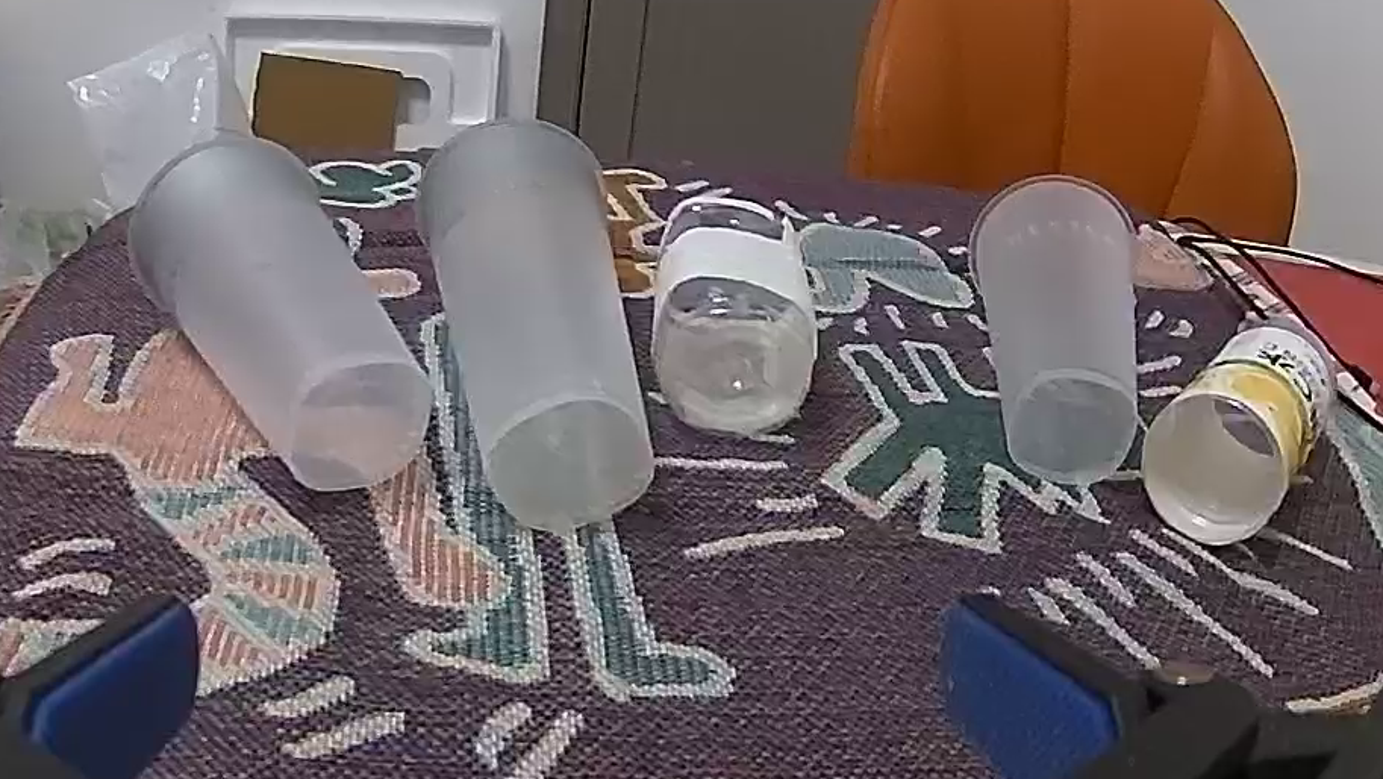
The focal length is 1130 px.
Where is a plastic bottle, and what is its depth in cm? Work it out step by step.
Position in the image: (736, 312)
Edge pixels: (655, 311), (815, 321)
Apparent size = √((815 - 655)² + (321 - 311)²) = 160 px
Real size ≈ 6.0 cm
Distance = focal length · real size / apparent size = 1130 · 6.0 / 160 = 42.4 cm
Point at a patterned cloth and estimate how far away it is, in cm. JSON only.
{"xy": [694, 702], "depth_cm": 31.0}
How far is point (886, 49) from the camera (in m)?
0.867
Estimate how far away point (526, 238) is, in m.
0.426
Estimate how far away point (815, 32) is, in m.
1.845
